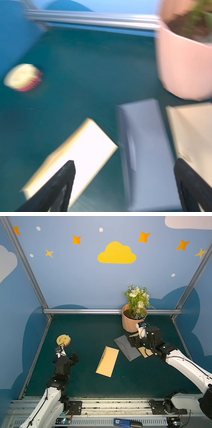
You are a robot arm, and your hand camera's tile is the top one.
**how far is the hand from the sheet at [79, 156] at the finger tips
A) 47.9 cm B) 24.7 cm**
B

